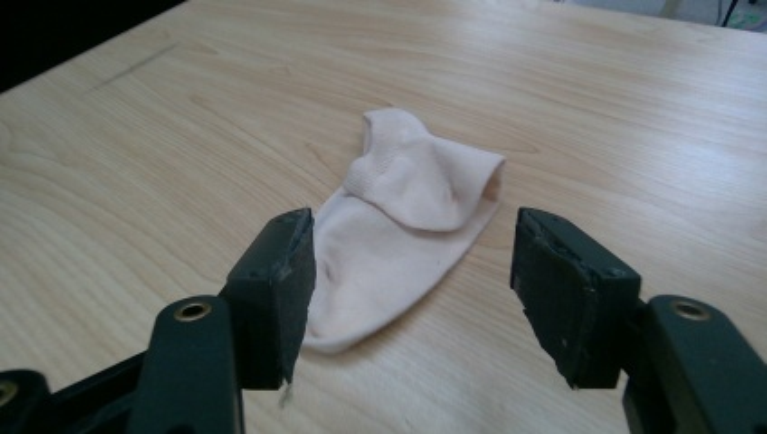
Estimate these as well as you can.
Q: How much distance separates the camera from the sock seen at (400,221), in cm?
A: 19.3 cm
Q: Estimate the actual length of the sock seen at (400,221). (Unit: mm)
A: 111 mm
